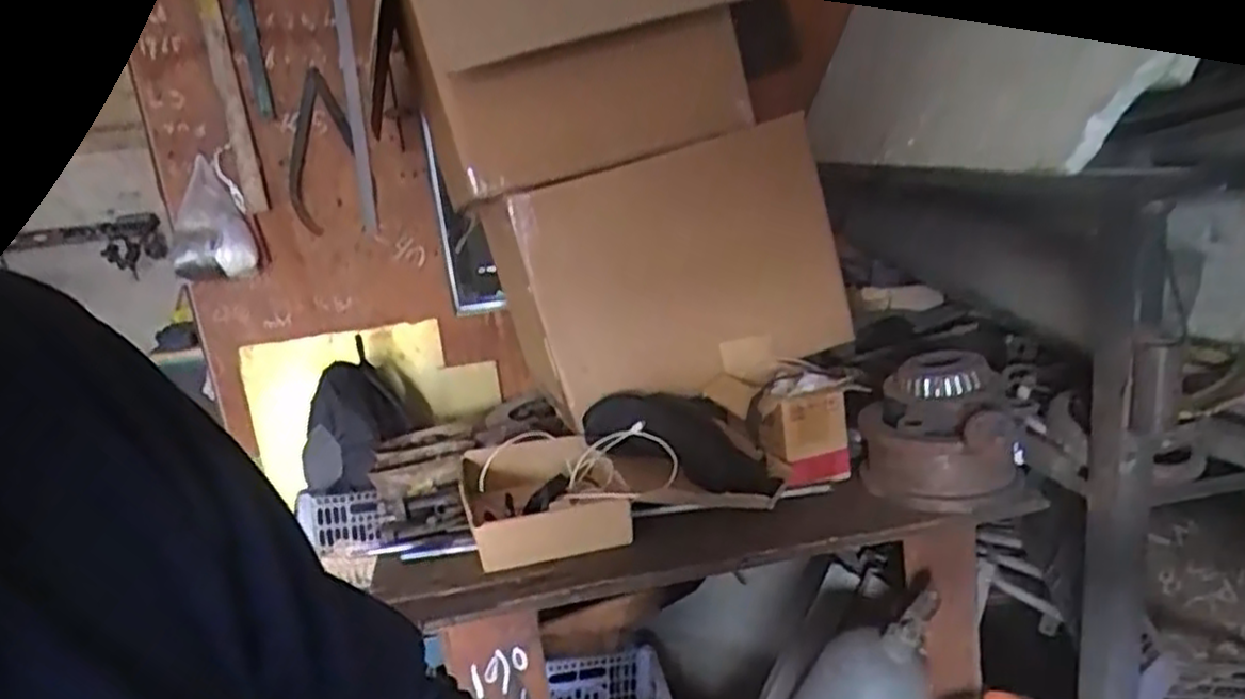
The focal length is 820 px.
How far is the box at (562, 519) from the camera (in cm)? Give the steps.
Opposite edges: (466, 516), (624, 484)
Real span across the line of sight ≈ 24.1 cm
Span in pixels = √((624 − 466)² + (516 − 484)²) = 161 px
Depth = focal length × real span / span in pixels = 820 × 24.1 / 161 = 122.7 cm
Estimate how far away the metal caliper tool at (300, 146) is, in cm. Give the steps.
Opposite edges: (327, 84), (304, 227)
Real span across the line of sight ≈ 31.7 cm
Span in pixels = √((327 − 304)² + (227 − 84)²) = 145 px
Depth = focal length × real span / span in pixels = 820 × 31.7 / 145 = 179.3 cm
